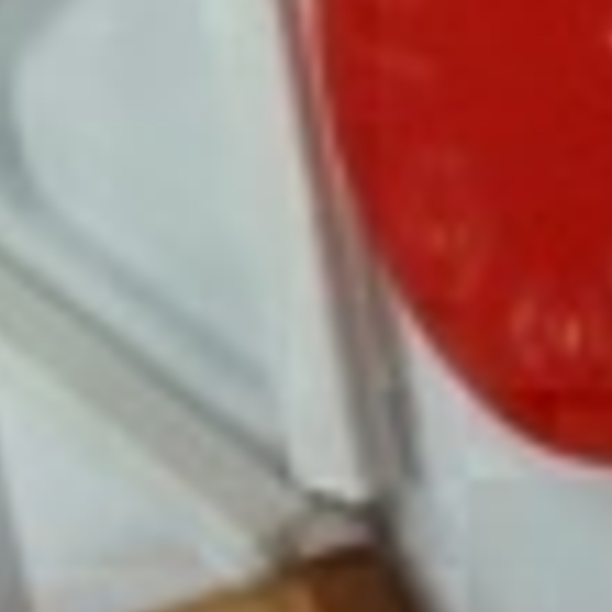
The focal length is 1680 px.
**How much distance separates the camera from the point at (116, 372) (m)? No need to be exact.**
0.20 meters.

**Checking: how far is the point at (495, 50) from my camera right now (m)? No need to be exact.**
0.15 meters.

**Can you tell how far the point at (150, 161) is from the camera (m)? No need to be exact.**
0.20 meters.

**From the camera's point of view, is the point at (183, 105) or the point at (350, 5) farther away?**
The point at (183, 105).

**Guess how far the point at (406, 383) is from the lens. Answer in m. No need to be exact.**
0.18 meters.

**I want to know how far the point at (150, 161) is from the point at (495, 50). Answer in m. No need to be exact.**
0.06 meters.

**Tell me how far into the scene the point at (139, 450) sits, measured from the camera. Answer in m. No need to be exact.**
0.19 meters.

